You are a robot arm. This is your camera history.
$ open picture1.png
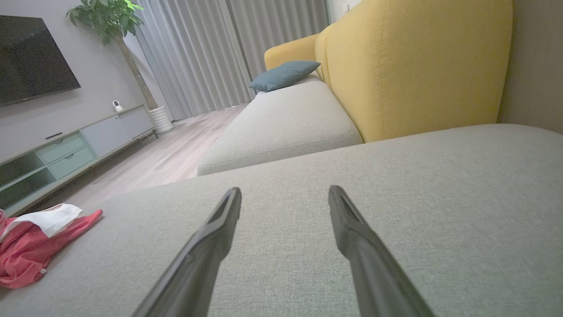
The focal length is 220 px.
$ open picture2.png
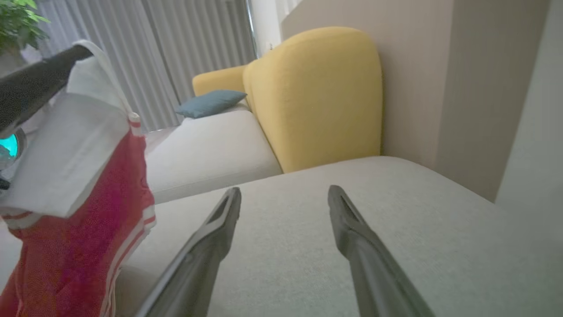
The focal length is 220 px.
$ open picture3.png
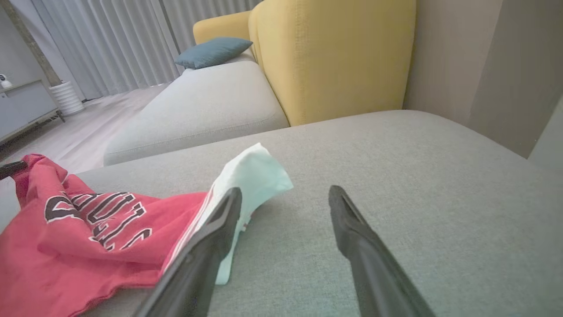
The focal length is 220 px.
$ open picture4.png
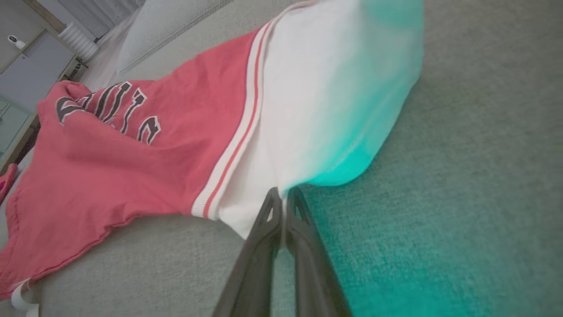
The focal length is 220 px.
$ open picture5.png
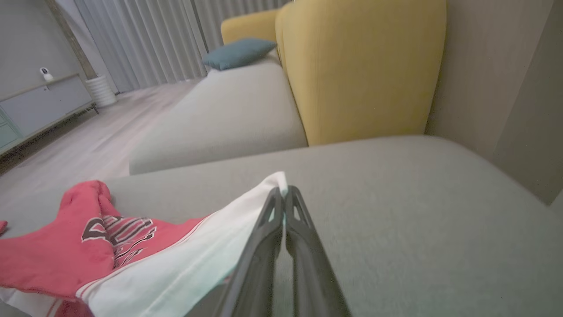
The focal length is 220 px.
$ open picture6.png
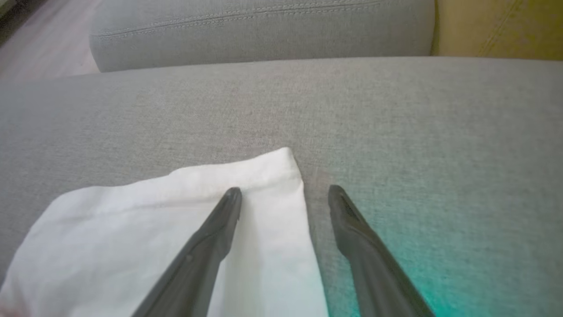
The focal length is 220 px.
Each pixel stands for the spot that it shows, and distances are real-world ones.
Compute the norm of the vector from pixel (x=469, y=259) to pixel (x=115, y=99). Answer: ~0.260 m
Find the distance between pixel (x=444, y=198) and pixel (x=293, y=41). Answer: ~0.269 m
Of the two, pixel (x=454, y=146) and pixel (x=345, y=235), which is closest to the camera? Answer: pixel (x=345, y=235)
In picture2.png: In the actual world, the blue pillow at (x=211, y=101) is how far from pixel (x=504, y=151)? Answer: ~1.695 m
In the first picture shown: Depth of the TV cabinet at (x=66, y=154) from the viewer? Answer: ~1.900 m
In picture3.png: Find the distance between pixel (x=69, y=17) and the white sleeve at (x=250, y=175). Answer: ~4.376 m
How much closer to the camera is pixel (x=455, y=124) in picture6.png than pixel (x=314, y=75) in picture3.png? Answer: 0.403 m
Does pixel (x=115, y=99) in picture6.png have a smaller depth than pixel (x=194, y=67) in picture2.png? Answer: yes
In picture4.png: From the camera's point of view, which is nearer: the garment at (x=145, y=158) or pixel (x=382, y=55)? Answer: pixel (x=382, y=55)
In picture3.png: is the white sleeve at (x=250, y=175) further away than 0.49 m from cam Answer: no
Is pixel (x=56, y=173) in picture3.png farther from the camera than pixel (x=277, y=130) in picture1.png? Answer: no
